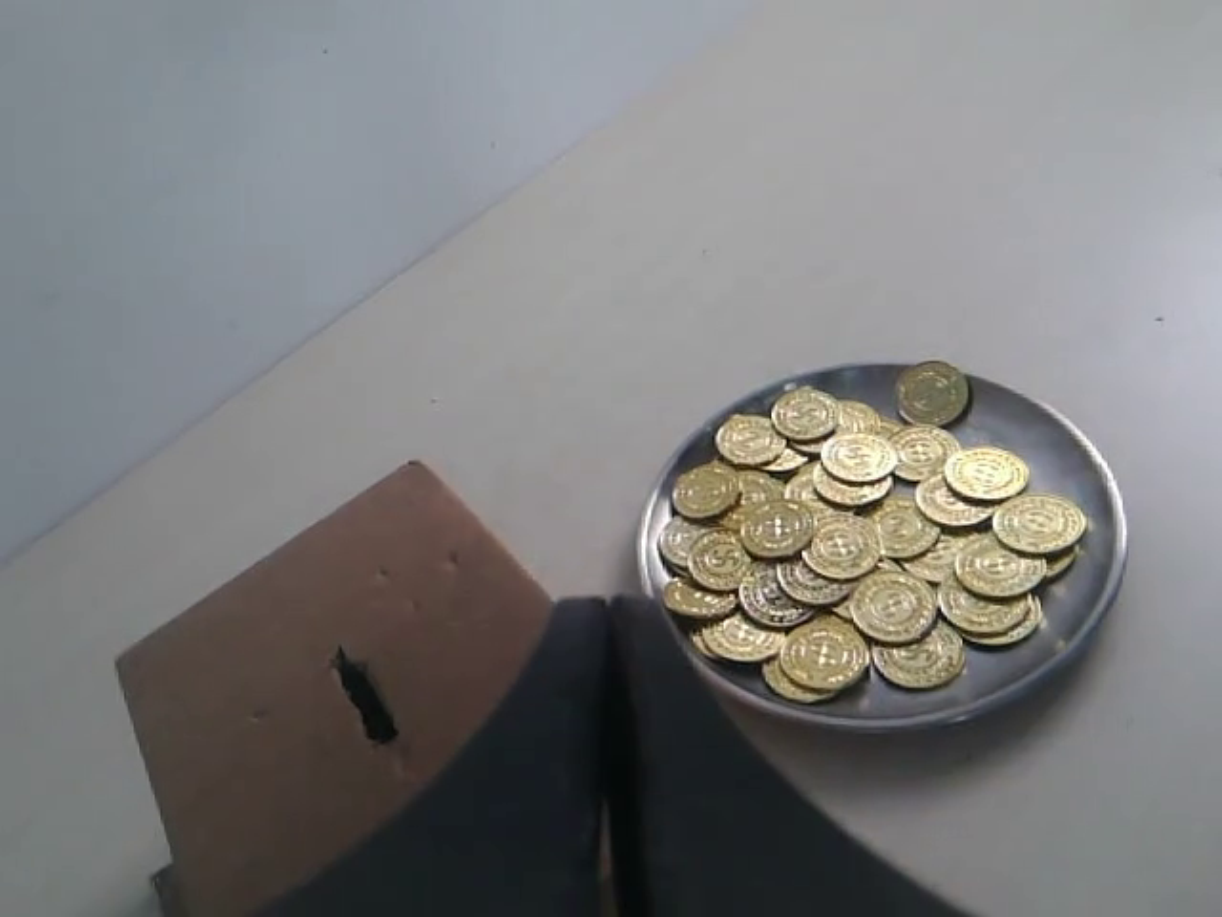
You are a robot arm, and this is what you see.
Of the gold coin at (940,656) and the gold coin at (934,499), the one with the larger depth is the gold coin at (934,499).
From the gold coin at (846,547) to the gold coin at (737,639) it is 2.6 in.
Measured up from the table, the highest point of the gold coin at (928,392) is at 0.6 in.
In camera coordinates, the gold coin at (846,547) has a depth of 16.3 in.
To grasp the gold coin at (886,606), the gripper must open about 1.3 in.
